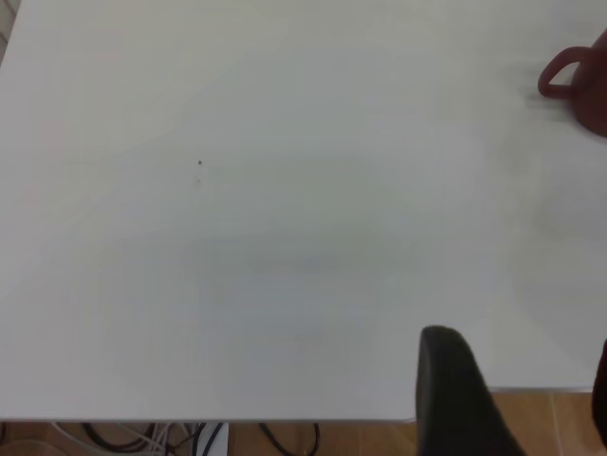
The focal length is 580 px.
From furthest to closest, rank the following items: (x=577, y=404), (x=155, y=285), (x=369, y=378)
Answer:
(x=577, y=404), (x=155, y=285), (x=369, y=378)

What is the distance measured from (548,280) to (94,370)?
0.38 meters

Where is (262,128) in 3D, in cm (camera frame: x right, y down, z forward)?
(-4.6, -10.3, 56.4)

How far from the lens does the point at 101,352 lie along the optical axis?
0.47 metres

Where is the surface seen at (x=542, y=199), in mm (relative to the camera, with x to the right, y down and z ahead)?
(210, -32, 527)

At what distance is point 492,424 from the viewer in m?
0.09

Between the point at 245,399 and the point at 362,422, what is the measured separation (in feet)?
0.30

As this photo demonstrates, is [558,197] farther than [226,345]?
Yes

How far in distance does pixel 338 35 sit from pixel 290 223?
22.4cm

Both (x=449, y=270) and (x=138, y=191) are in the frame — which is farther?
(x=138, y=191)

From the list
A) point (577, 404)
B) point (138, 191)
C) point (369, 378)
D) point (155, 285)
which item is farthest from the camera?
point (577, 404)

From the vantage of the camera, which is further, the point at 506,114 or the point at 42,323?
the point at 506,114

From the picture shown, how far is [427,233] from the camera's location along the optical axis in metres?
0.51

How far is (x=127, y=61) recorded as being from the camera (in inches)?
23.62

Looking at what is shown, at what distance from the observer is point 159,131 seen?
22.18 inches

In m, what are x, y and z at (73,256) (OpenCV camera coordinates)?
(-0.205, 0.018, 0.509)

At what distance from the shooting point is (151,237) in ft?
1.69

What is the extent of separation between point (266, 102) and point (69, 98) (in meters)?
0.19

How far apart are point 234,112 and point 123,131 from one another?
0.11 meters

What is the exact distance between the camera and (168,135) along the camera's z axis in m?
0.56

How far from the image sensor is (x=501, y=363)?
0.47 m

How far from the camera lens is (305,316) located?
1.587 ft

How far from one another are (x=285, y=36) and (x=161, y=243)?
0.26 meters
